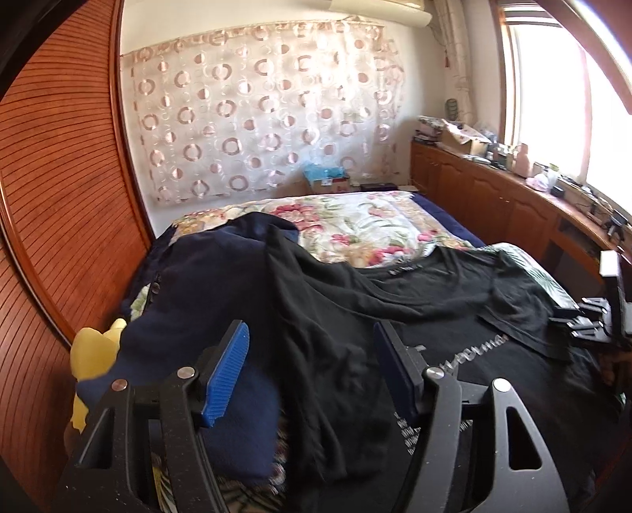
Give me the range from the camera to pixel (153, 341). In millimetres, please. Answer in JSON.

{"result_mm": 174}

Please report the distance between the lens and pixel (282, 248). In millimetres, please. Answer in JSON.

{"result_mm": 204}

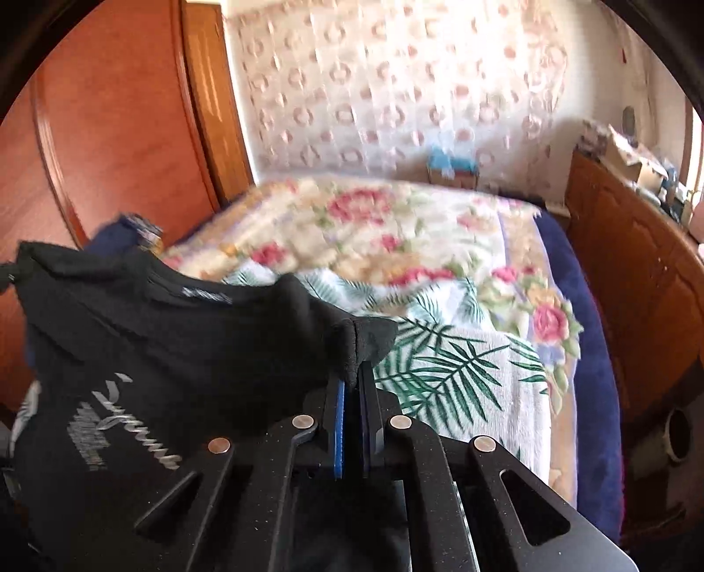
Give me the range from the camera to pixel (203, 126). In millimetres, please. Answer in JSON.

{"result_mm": 926}

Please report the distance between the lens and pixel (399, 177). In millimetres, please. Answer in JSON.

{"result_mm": 1697}

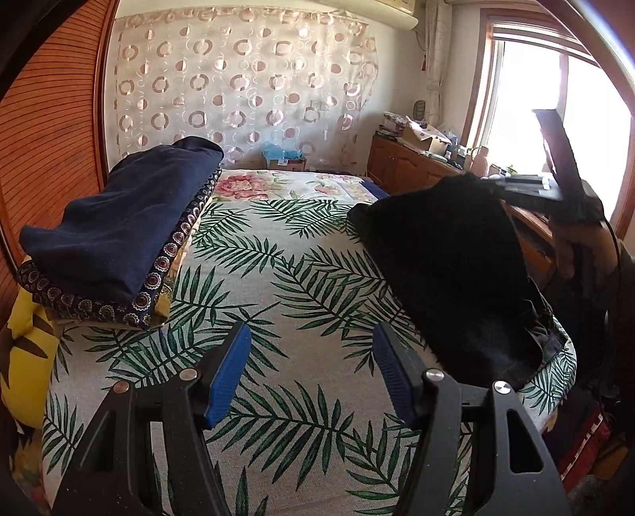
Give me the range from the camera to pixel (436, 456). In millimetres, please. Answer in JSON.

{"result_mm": 40}

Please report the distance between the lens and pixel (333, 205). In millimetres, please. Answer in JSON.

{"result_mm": 415}

